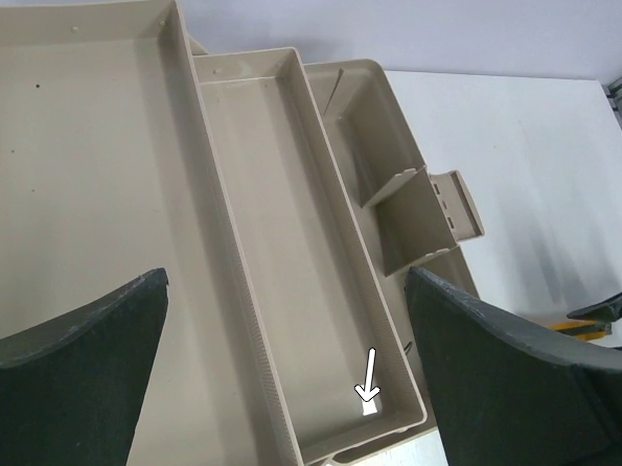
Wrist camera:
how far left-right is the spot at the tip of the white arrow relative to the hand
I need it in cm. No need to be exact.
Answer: Right 7 centimeters
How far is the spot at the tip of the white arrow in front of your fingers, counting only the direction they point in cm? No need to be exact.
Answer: Approximately 3 centimeters
